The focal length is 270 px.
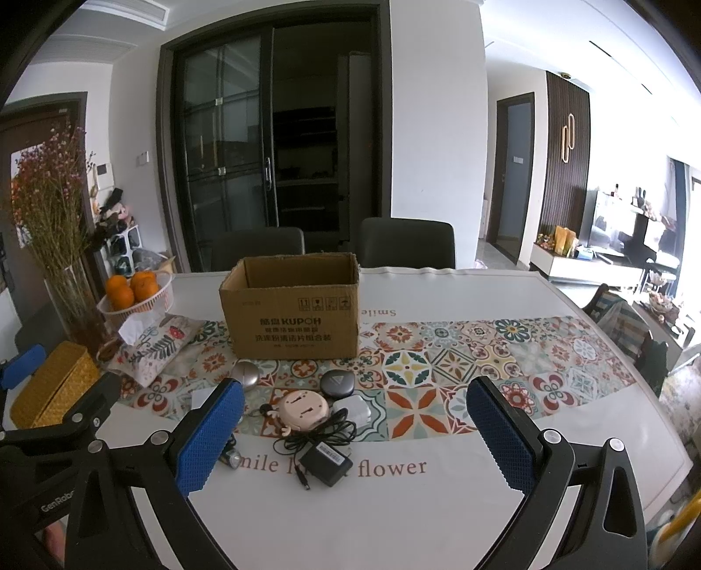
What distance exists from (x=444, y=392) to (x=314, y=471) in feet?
0.80

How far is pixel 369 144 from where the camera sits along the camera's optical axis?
1.53 meters

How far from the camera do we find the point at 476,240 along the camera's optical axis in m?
1.65

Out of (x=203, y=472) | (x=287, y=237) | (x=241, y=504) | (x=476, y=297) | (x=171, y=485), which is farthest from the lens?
(x=287, y=237)

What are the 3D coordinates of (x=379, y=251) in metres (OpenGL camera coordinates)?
(0.093, 0.189, -0.997)

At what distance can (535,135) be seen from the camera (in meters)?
1.99

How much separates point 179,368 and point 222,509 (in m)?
0.31

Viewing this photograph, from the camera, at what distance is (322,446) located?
299 mm

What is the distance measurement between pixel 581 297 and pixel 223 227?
3.28 meters

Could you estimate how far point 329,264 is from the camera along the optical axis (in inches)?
21.22

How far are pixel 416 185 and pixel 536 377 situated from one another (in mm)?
1343

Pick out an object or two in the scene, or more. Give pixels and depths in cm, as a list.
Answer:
- silver oval case (245, 374): 41.1 cm
- pink round gadget (304, 410): 34.6 cm
- table (482, 504): 23.7 cm
- open cardboard box (291, 307): 41.7 cm
- white adapter (355, 409): 35.6 cm
- dark round case (336, 382): 40.3 cm

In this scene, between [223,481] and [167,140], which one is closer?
[223,481]

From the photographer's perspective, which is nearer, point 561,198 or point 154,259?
point 154,259

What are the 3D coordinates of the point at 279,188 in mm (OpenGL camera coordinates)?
(-550, 831, -1810)

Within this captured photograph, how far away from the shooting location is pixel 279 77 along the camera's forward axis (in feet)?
4.28

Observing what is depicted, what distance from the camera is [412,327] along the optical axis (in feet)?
1.88

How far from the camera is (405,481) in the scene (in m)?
0.28
